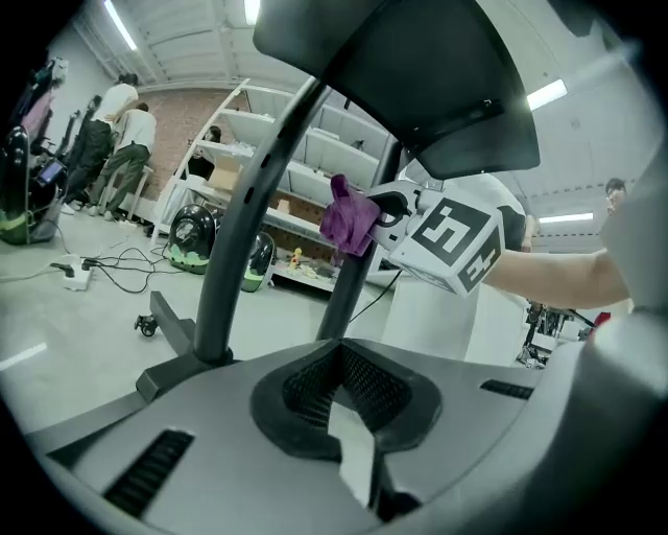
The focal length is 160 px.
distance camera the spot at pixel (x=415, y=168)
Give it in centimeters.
169.9 cm
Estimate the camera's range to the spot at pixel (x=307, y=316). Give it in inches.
36.2 in
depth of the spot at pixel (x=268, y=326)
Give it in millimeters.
618 mm
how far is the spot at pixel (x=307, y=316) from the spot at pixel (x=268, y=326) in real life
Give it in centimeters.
32.6 cm
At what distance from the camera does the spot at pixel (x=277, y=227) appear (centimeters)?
175.9 cm
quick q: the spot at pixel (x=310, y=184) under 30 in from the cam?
no
